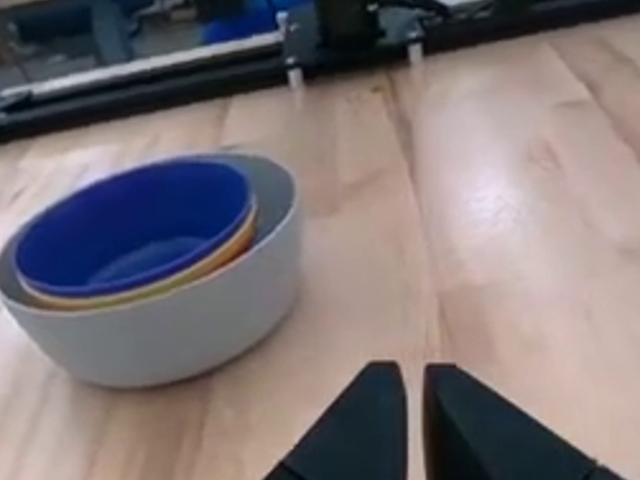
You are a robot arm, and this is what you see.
* **the grey bowl at column 187, row 315 depth estimate (millimetres):** 375
* **distant one of the point at column 248, row 57, the point at column 118, row 294:** point at column 248, row 57
* **viewer distance to the point at column 511, row 284 (millimetres):** 418
* **closest between the point at column 47, row 305 and the point at column 498, row 169:** point at column 47, row 305
* **viewer distance to the point at column 493, row 271 (millimetres):** 433
* **viewer distance to the point at column 613, row 478 (millimetres):** 71
